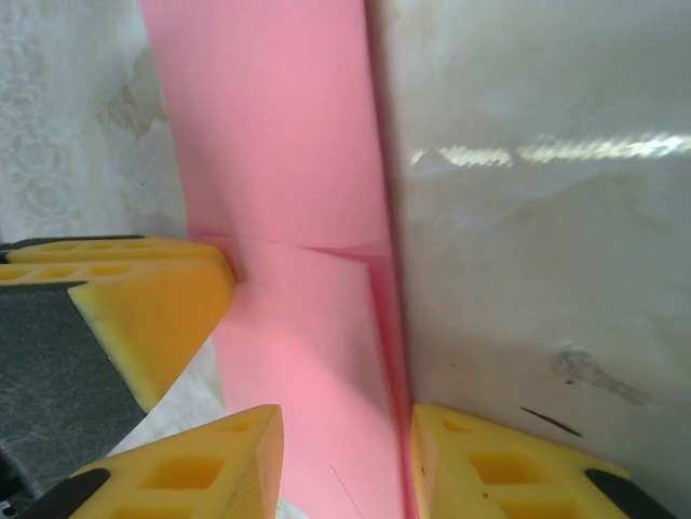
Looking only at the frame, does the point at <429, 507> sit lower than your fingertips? yes
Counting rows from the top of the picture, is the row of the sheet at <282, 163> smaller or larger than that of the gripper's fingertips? smaller
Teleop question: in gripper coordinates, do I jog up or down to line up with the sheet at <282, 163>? up
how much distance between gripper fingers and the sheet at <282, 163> 6.4 cm
